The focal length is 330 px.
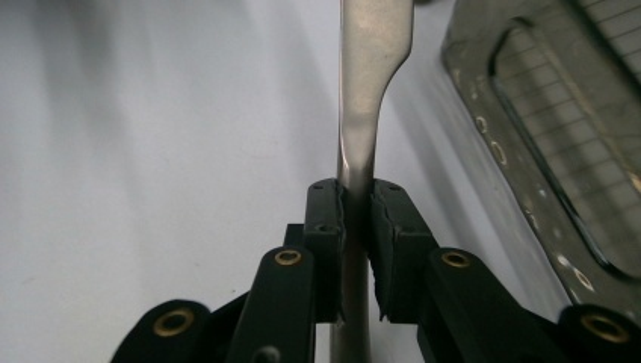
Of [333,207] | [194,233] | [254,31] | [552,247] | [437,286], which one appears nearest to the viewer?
[437,286]

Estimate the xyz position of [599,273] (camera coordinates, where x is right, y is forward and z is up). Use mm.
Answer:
(91, 107, -30)

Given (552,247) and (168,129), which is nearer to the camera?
(552,247)

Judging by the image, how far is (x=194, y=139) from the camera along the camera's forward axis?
0.173 meters

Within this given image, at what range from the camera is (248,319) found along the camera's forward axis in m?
0.051

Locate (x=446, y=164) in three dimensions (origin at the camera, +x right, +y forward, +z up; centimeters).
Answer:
(5.8, 15.0, 0.8)

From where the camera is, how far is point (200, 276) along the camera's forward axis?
6.01 inches

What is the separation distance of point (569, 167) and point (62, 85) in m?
0.272

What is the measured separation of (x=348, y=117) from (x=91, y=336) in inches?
6.26

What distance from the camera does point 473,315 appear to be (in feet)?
0.170

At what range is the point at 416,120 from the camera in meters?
0.157

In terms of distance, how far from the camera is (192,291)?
0.151 m

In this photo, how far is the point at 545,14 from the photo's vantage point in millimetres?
88

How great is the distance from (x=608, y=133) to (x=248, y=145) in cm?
13.8

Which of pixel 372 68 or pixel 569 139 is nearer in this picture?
pixel 372 68

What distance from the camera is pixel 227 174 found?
6.48 inches

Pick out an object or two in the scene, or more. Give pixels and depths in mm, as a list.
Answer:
- utensil (374, 46): 85 mm
